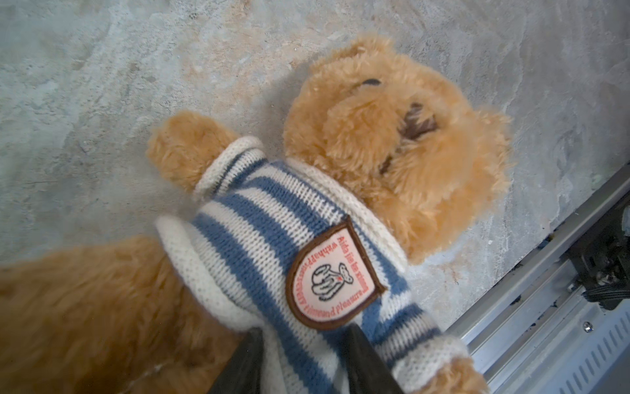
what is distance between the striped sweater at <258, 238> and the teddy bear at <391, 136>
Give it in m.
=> 0.066 m.
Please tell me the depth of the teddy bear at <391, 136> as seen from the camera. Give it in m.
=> 0.090 m.
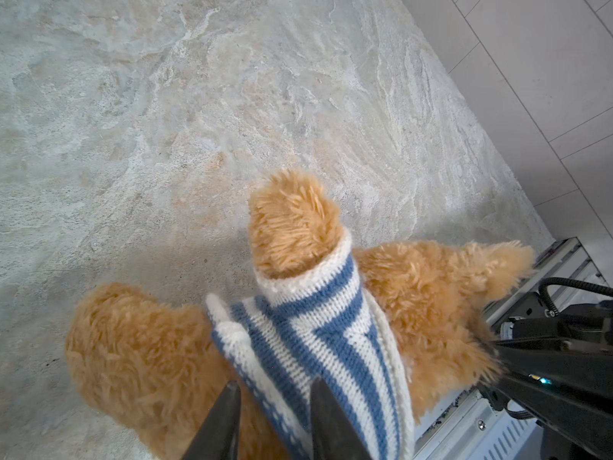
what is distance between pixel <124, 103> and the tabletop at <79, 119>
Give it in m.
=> 0.050 m.
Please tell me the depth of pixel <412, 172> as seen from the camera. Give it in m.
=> 0.451 m.
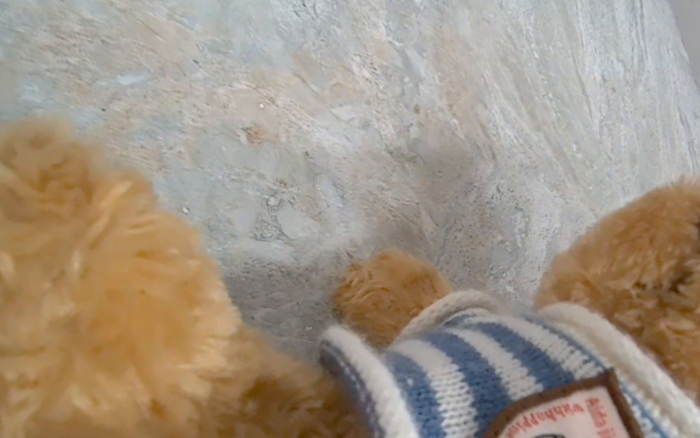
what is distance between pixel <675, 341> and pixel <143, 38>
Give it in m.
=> 0.184 m.
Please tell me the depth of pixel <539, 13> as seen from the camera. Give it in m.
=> 0.394 m.
